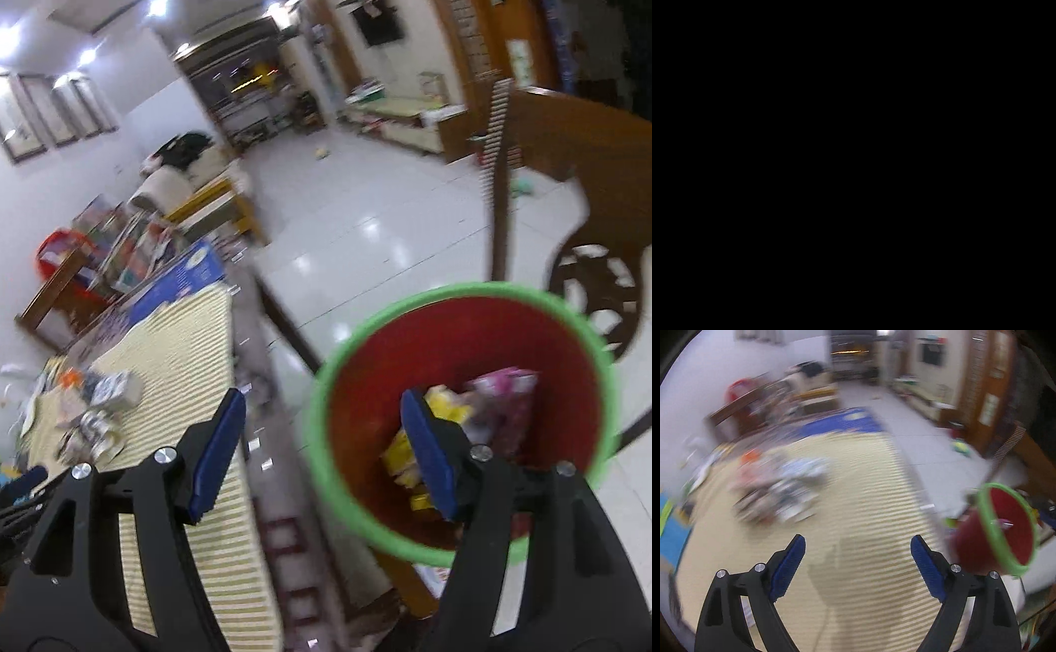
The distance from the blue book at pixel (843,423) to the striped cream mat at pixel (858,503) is thirty-five centimetres.
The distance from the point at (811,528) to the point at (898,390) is three hundred seventy-nine centimetres.
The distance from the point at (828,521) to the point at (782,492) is eleven centimetres.
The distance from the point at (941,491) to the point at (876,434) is one hundred eight centimetres.
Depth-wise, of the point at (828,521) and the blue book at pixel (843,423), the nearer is the point at (828,521).
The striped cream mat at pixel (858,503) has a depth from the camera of thirty centimetres.
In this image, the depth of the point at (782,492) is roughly twenty-eight centimetres.
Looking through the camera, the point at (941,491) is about one hundred twenty-six centimetres away.
